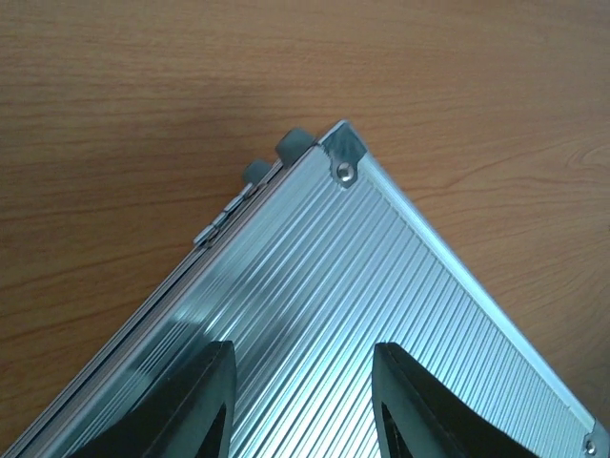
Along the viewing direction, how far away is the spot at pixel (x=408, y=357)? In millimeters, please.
Approximately 81 mm.
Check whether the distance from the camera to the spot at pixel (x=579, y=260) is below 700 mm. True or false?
True
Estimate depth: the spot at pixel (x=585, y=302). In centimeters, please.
The spot at pixel (x=585, y=302) sits about 31 cm away.
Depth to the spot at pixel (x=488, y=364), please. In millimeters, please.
The depth is 146 mm.
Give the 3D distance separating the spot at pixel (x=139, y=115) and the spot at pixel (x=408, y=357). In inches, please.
Roughly 6 in in a straight line.
